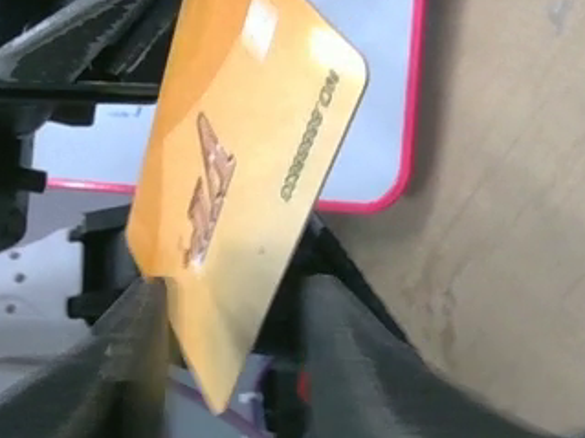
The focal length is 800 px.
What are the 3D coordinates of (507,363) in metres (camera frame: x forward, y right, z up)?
(0.353, 0.093, -0.063)

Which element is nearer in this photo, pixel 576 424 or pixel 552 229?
pixel 576 424

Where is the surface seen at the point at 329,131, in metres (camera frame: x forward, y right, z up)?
(0.114, 0.005, 0.013)

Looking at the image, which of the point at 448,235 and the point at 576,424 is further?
the point at 448,235

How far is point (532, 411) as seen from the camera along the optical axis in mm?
335

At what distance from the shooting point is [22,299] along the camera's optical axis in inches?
17.06

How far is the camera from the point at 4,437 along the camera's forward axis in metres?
0.073

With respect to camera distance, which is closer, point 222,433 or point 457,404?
point 457,404

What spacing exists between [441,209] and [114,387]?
33.8cm

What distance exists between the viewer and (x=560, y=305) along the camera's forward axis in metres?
0.328

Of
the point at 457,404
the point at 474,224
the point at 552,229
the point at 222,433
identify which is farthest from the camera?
the point at 222,433

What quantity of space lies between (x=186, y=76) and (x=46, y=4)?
0.201ft

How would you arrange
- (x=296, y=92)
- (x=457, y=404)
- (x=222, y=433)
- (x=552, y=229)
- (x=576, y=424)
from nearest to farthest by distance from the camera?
1. (x=457, y=404)
2. (x=296, y=92)
3. (x=576, y=424)
4. (x=552, y=229)
5. (x=222, y=433)

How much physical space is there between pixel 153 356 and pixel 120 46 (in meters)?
0.095

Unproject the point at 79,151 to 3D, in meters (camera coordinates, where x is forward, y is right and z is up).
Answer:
(0.501, -0.136, 0.043)

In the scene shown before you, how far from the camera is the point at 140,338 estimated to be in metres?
0.108

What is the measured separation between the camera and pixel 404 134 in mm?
417

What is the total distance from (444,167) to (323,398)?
0.326 meters

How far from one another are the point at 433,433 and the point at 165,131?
0.101m

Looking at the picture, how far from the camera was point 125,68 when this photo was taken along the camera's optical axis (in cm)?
19.6

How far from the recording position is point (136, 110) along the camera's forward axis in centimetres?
49.0

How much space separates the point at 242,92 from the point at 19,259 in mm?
342

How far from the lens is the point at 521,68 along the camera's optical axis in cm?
37.0
